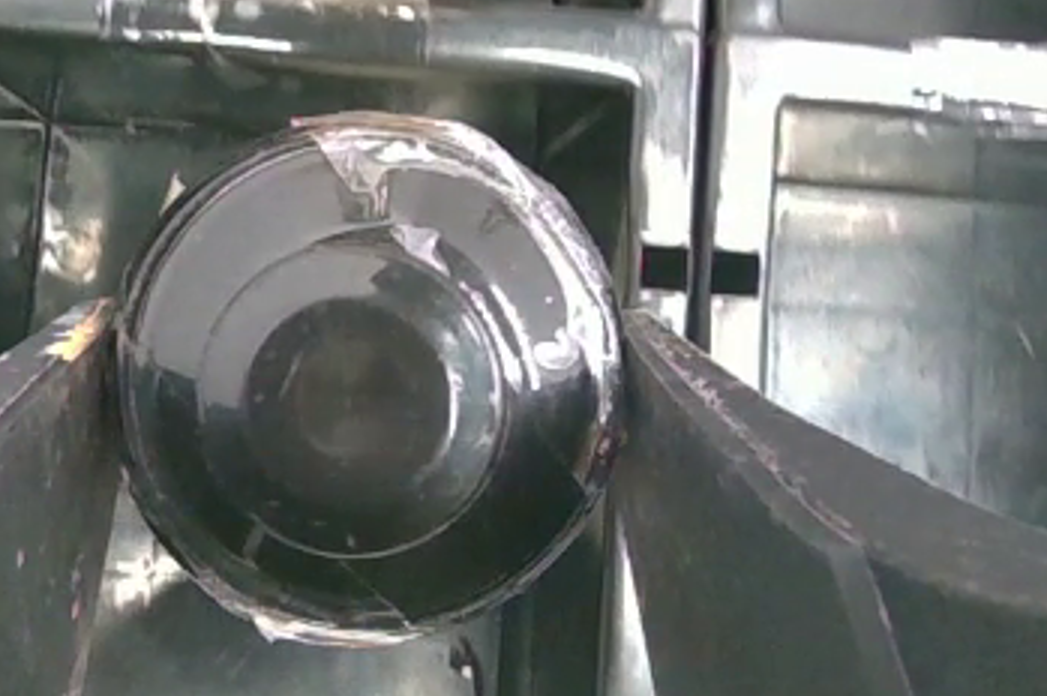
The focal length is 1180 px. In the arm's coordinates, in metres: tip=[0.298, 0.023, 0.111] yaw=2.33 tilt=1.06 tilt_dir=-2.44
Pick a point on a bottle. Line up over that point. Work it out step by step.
Bottle: at (370, 328)
Going straight down, the gripper lands at: (364, 339)
Error right in the image ≈ -0.002 m
Error up in the image ≈ -0.001 m
Image right, in the arm's axes = (cos(yaw), sin(yaw)) = (cos(2.33), sin(2.33)) = (-0.688, 0.725)
Image up, in the arm's axes = (-sin(yaw), cos(yaw)) = (-0.725, -0.688)
Move = error right · image right + error up · image up = -0.002 · (-0.688, 0.725) + (-0.001) · (-0.725, -0.688) = (0.002, -0.001) m
New position = tip + move = (0.298, 0.023) + (0.002, -0.001) = (0.300, 0.022) m
Length of the move = √(0.002² + (-0.001)²) = 0.002 m
Lined up to begin with (within 0.02 m)? 0.002 < 0.02, so yes
